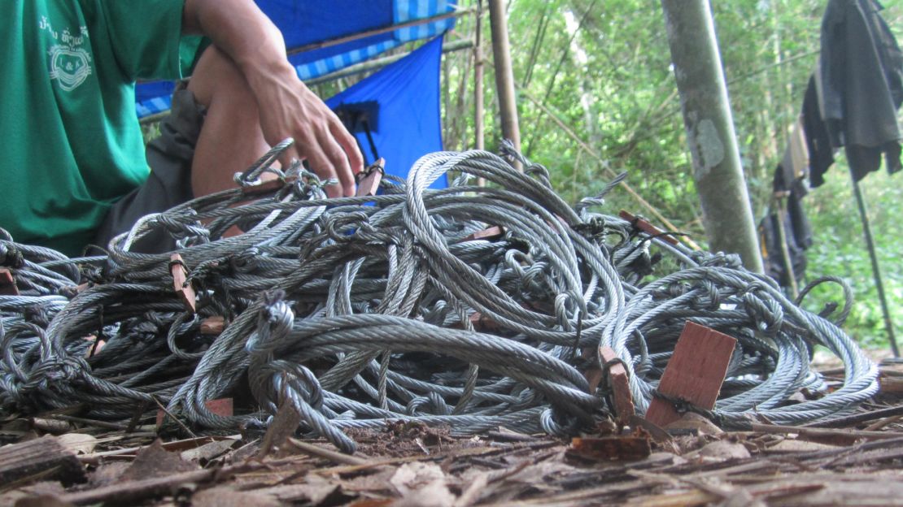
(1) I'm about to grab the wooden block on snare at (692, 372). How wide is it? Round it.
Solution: 2 inches
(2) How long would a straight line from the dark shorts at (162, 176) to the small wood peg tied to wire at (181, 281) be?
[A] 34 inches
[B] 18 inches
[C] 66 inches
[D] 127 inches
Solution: [B] 18 inches
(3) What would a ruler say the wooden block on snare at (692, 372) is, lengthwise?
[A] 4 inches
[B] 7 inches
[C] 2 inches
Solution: [A] 4 inches
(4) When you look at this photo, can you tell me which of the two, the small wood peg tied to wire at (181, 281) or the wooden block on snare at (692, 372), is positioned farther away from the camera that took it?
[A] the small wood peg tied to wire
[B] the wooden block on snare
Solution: [A] the small wood peg tied to wire
